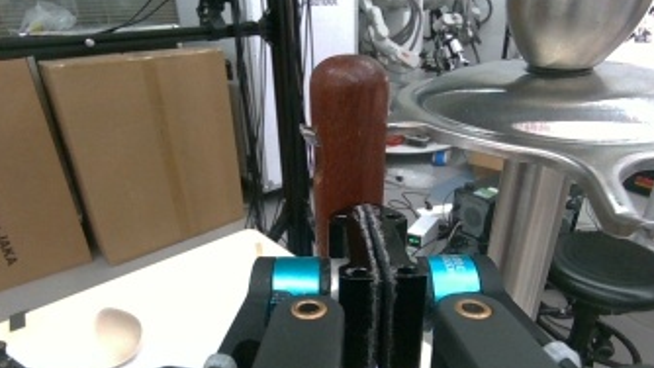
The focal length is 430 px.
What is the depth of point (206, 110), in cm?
205.8
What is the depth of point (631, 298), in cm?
98.3
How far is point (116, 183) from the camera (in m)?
1.89
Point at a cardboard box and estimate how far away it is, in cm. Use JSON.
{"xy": [138, 102], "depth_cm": 184.2}
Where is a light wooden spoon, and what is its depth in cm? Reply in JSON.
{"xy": [116, 323], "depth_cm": 57.0}
